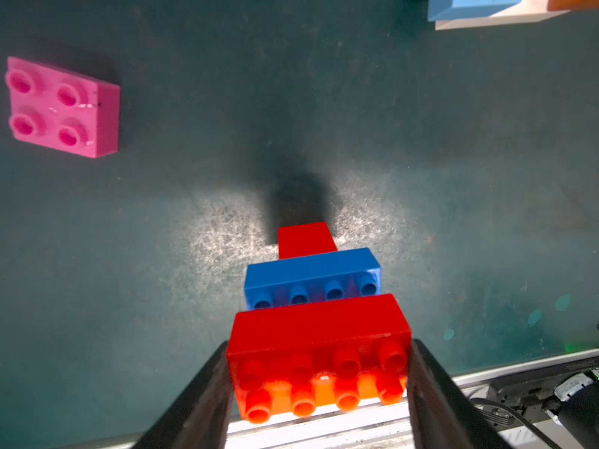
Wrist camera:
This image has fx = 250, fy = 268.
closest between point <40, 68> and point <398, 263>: point <40, 68>
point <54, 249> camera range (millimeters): 157
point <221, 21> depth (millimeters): 122
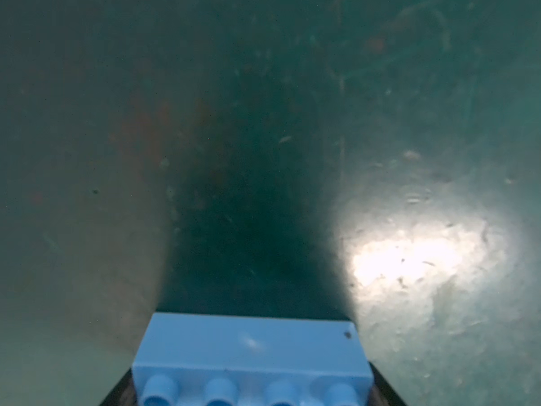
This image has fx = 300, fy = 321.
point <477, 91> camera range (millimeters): 72
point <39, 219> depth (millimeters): 79
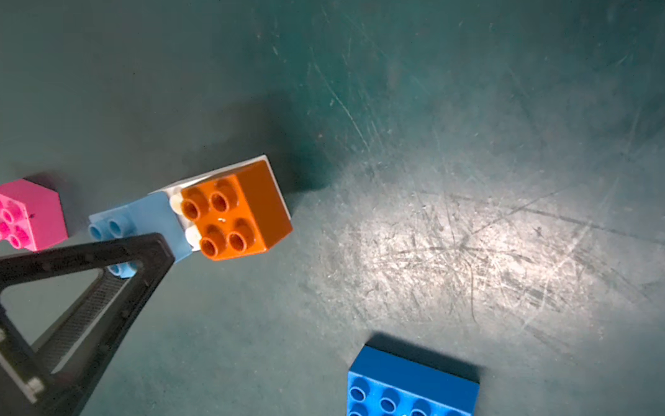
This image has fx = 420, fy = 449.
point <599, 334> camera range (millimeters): 160
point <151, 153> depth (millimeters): 251
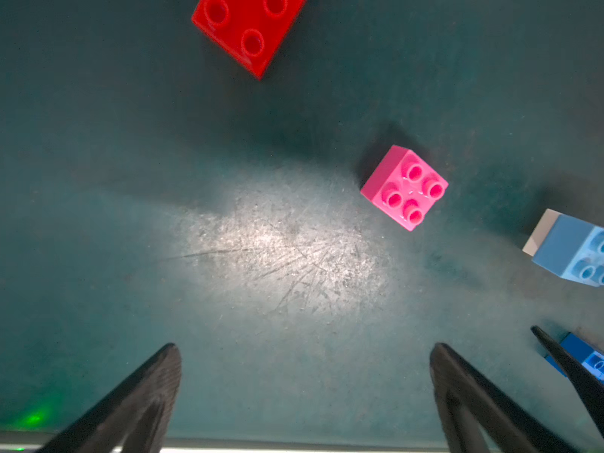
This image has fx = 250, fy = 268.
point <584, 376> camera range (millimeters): 144
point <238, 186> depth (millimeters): 140
